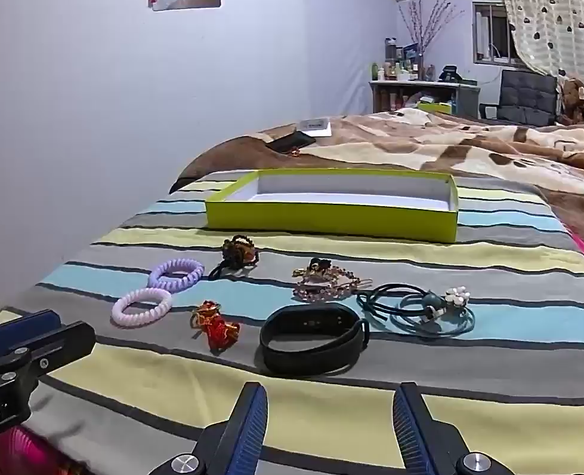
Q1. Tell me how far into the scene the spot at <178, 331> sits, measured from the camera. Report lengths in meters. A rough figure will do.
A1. Looks like 0.25 m.

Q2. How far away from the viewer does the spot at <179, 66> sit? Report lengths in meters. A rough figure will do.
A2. The depth is 1.63 m.

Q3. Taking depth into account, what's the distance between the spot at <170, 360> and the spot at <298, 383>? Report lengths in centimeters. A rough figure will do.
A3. 9 cm

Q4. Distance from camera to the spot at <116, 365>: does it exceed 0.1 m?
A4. yes

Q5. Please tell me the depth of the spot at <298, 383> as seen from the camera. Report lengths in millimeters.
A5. Maybe 188 mm.

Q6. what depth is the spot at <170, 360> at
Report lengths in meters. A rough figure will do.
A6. The spot at <170, 360> sits about 0.22 m away.

